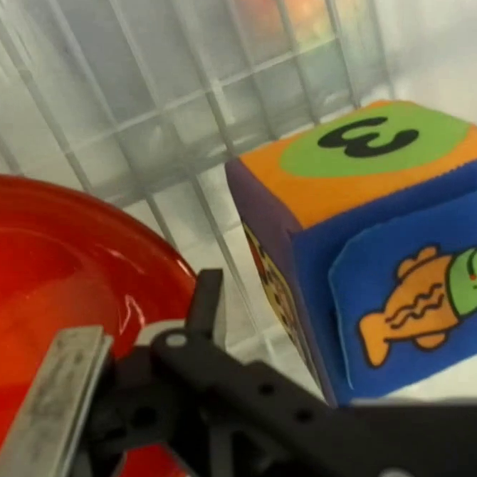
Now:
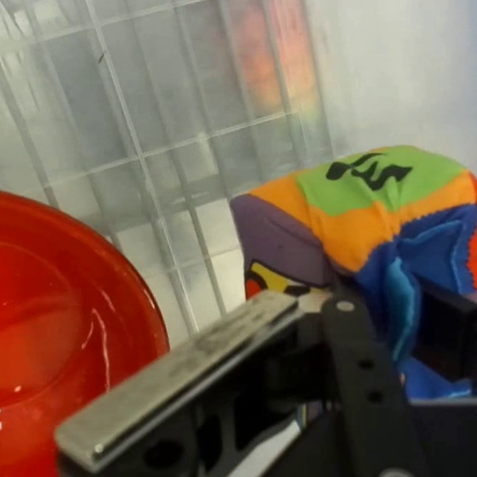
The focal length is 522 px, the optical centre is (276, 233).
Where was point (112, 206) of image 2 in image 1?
[145, 165]
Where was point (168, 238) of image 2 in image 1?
[210, 197]
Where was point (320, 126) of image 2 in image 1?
[373, 47]
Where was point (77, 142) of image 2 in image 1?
[95, 94]
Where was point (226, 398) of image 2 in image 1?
on the gripper
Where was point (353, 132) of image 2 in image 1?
[412, 50]
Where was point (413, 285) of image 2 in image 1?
moved
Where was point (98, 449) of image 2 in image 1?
on the gripper
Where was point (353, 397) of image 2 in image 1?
on the gripper
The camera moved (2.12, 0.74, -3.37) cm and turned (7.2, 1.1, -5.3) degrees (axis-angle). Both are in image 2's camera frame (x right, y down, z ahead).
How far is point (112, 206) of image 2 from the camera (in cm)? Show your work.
Match in image 1: (145, 165)
Lens distortion: small
With the camera's turn undone = (145, 165) rotated by (-7.2, -1.1, 5.3) degrees = (139, 219)
Parallax in x = 139 - 112 = 27 px
Pixels from centre = 139 - 276 = -137 px
Depth = (focal length * move right - pixels from centre * move ahead) / parallax = (522 * 2.12 - (-137) * (-3.37)) / 27 = (1106.64 - 461.69) / 27 = 644.95 / 27 = 23.9 cm
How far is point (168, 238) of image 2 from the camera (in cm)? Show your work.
Match in image 1: (210, 197)
Lens distortion: small
With the camera's turn undone = (210, 197) rotated by (-7.2, -1.1, 5.3) degrees = (200, 256)
Parallax in x = 200 - 168 = 32 px
Pixels from centre = 200 - 276 = -76 px
Depth = (focal length * move right - pixels from centre * move ahead) / parallax = (522 * 2.12 - (-76) * (-3.37)) / 32 = (1106.64 - 256.12) / 32 = 850.52 / 32 = 26.6 cm
